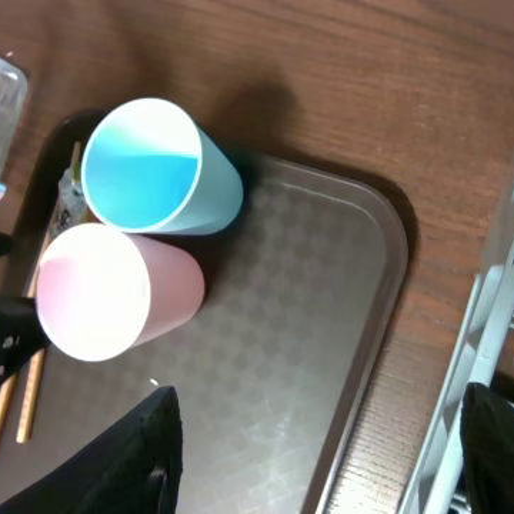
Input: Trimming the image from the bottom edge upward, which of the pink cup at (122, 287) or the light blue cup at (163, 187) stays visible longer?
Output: The light blue cup.
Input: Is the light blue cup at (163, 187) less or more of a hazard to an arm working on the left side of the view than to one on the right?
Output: More.
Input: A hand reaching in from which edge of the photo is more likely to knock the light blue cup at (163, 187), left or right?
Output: Left.
